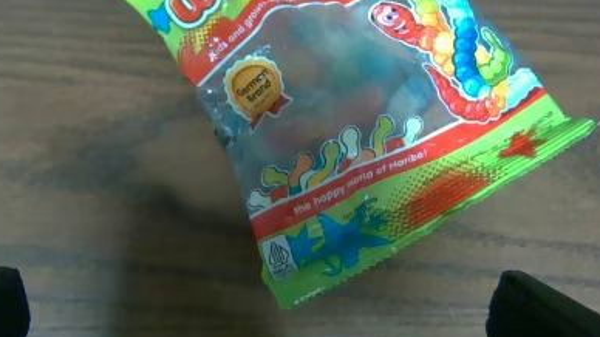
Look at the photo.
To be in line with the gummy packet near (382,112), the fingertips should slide 0.047 meters to the right.
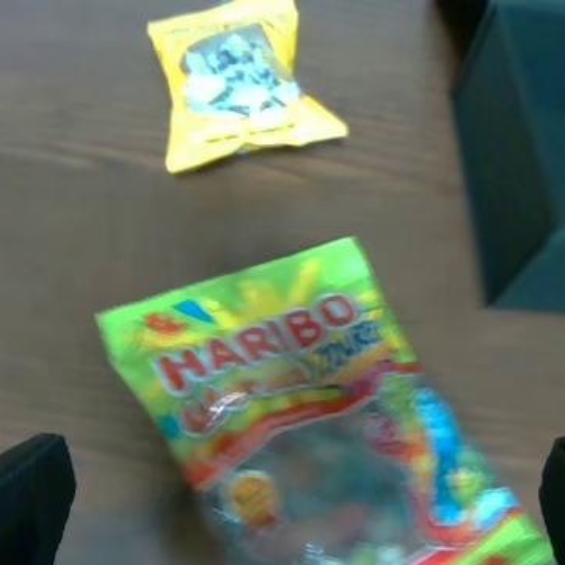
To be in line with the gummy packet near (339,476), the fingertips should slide 0.016 meters to the right.
